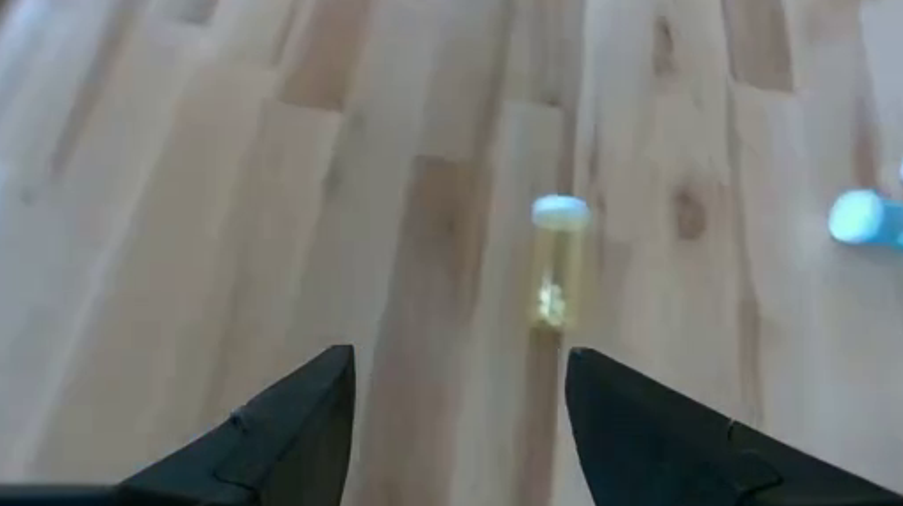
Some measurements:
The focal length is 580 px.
Along the line the hand is pointing, how far ahead of the fingertips does the yellow bottle at [560, 214] lie? -> Roughly 17.8 centimeters.
In this image, is the blue bottle at [870, 220] less than 50 centimeters from the tips of the fingers? -> Yes.
Does aligning the hand with the yellow bottle at [560, 214] involve moving right? -> Yes.
